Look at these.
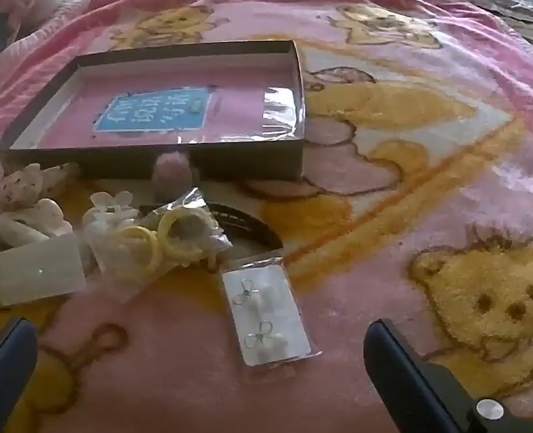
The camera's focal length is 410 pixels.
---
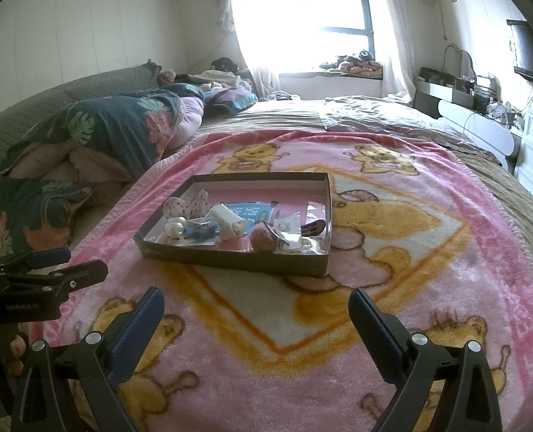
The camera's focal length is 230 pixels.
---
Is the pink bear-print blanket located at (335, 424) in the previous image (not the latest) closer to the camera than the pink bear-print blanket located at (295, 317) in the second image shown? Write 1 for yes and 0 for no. 1
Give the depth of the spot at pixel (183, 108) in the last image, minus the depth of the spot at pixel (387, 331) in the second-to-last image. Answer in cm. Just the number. 61.8
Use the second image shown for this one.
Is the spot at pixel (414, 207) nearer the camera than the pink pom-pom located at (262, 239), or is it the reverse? pink pom-pom located at (262, 239)
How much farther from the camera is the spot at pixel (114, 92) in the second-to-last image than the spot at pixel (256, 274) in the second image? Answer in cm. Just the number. 17.9
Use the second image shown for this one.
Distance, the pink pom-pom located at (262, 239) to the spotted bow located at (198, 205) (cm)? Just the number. 17.2
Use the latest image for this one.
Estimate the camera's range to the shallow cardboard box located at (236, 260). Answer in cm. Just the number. 28.9
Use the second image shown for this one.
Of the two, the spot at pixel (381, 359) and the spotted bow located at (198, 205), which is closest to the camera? spot at pixel (381, 359)
